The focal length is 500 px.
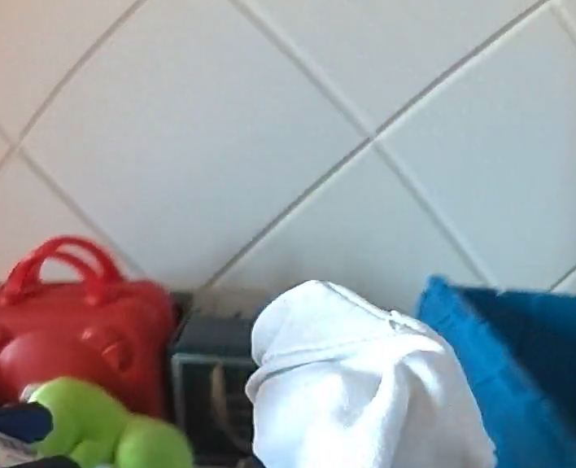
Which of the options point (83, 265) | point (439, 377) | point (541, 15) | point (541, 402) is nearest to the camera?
point (439, 377)

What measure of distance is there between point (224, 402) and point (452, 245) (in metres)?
0.462

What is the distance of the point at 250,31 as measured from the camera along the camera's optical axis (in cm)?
74.8

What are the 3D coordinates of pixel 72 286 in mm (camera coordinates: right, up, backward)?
(-289, -60, -629)

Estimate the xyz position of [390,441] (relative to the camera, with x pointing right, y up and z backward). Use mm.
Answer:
(19, -38, -87)

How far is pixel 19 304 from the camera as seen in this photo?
588 millimetres

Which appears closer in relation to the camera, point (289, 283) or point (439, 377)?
point (439, 377)

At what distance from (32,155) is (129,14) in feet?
0.933

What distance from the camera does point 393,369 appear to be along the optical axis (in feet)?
0.321

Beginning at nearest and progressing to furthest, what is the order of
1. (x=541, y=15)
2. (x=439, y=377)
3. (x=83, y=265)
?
1. (x=439, y=377)
2. (x=83, y=265)
3. (x=541, y=15)

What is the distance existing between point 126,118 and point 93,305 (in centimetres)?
33.3

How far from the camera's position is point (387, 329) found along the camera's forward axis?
0.112 metres

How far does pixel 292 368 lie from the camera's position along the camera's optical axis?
108 mm

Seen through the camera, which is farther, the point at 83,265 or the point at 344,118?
the point at 344,118

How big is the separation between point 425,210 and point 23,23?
29.93 inches

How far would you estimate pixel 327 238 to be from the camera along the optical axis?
815mm

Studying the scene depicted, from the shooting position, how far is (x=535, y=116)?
2.522 feet

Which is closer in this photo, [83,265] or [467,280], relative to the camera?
[83,265]

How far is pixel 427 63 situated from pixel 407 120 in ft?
0.339

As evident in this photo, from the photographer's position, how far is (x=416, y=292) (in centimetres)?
83.3

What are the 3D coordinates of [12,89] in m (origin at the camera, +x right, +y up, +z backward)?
(-0.470, 0.272, -0.757)

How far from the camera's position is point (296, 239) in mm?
816

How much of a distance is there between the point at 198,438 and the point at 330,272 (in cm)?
34.8
